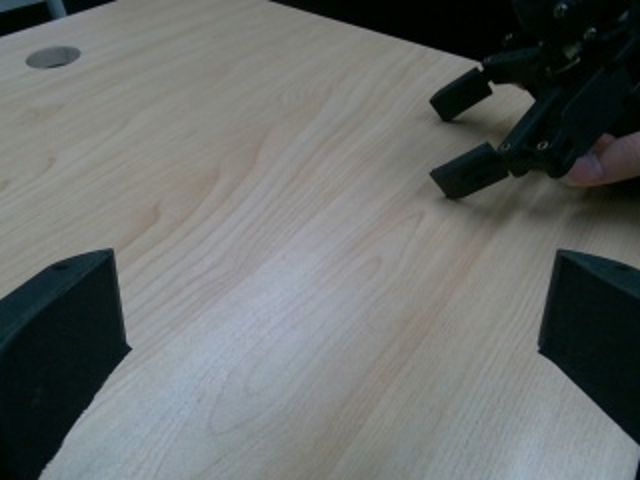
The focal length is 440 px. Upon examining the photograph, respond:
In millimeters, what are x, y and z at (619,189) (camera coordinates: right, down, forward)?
(197, -34, 300)

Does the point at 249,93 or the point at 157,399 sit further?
the point at 249,93

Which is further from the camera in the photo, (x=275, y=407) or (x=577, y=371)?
(x=275, y=407)

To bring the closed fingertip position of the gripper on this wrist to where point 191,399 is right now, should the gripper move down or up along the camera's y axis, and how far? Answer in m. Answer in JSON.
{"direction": "down", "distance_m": 0.061}

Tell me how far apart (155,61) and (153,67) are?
0.042ft

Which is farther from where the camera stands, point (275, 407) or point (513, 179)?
point (513, 179)

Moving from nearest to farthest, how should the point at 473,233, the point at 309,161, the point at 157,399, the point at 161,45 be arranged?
the point at 157,399 < the point at 473,233 < the point at 309,161 < the point at 161,45

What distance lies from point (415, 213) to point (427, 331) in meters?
0.085

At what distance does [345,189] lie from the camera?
0.935ft

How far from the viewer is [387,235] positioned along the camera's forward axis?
25.8 centimetres

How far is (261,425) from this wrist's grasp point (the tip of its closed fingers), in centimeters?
9.7

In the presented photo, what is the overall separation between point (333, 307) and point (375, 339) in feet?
0.086

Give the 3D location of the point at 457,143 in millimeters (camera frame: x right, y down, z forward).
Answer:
(101, -72, 330)

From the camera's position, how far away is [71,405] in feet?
0.231

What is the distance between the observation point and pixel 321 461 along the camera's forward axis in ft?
0.555

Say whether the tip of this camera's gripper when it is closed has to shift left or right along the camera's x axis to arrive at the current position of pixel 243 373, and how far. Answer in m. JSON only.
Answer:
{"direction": "left", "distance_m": 0.036}

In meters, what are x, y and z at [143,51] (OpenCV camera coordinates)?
(-0.175, -0.187, 0.416)

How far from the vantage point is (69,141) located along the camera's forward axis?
30.5cm

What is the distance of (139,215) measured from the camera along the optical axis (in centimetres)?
25.7

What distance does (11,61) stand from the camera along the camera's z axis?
1.281 feet

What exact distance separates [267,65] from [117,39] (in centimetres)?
16.8

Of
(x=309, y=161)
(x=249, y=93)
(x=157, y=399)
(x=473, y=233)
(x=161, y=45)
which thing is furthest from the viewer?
(x=161, y=45)

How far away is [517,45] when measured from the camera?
0.307 meters

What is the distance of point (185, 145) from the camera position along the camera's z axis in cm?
30.9

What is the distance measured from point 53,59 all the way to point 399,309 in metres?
0.402

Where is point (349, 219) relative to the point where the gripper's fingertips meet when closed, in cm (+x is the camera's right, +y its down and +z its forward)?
(1.6, -2.0, 15.2)

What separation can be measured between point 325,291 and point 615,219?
7.50 inches
